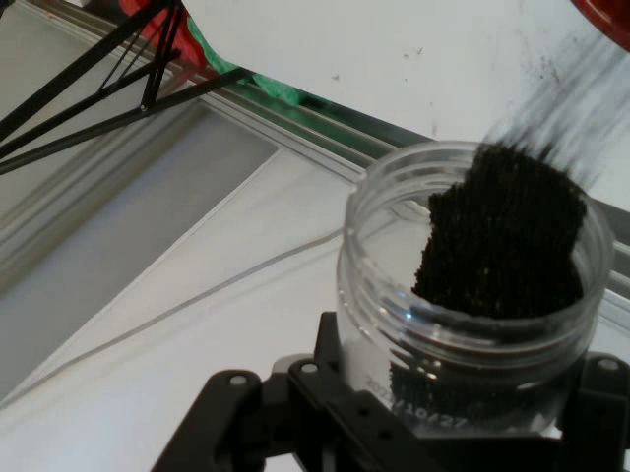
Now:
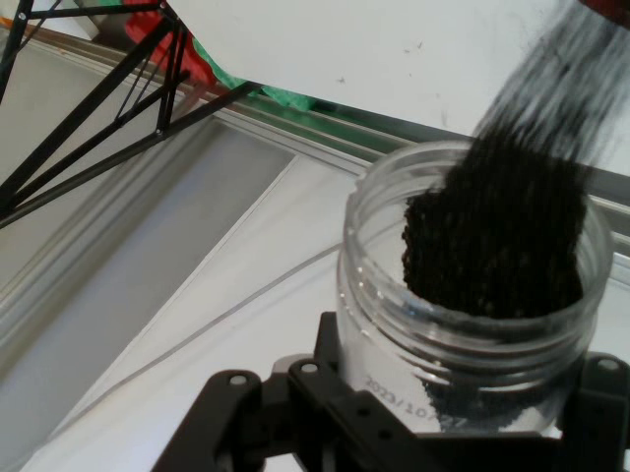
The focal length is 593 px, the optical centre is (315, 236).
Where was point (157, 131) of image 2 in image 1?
[141, 107]
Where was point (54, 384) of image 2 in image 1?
[7, 354]
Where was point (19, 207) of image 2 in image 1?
out of view
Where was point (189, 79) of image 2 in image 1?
[179, 58]
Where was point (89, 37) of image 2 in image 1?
[80, 4]
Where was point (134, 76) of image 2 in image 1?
[122, 49]
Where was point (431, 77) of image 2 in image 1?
[427, 85]
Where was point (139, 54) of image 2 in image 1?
[130, 27]
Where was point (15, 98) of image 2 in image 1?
out of view
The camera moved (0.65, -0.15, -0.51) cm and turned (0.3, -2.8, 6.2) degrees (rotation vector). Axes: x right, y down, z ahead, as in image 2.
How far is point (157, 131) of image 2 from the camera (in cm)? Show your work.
In image 1: (141, 107)
Lens distortion: small
Without the rotation = (141, 107) rotated by (-0.3, 2.8, -6.2) degrees = (160, 130)
Parallax in x = 160 - 157 = 3 px, too small to triangulate
Depth ≈ 84.5 cm
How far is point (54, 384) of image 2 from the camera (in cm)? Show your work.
In image 1: (7, 354)
Lens distortion: small
Without the rotation = (7, 354) rotated by (-0.3, 2.8, -6.2) degrees = (57, 385)
Parallax in x = 57 - 54 = 3 px, too small to triangulate
Depth ≈ 96.7 cm
